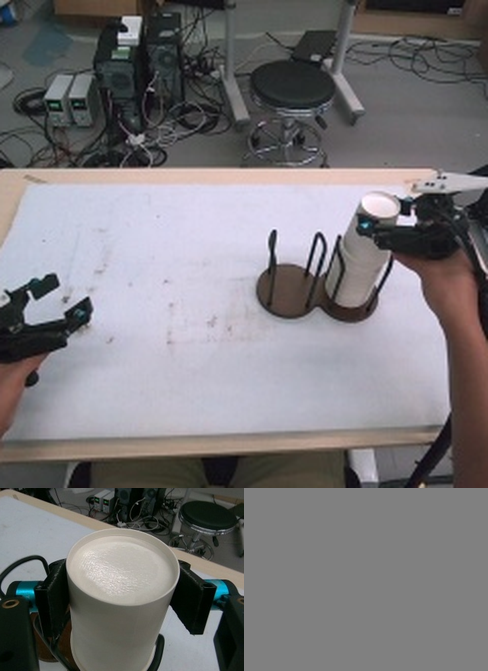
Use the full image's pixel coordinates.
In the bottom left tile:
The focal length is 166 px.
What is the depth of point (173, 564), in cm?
9.3
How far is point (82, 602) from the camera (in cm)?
8.2
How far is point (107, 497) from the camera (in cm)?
170.8
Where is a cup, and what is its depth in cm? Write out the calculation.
Location: (122, 568)
Edge pixels: (70, 599), (170, 599)
Size in pixels = 170 − 70 = 100 px
Real size ≈ 5.2 cm
Distance = focal length × real size / size in pixels = 166 × 5.2 / 100 = 8.6 cm
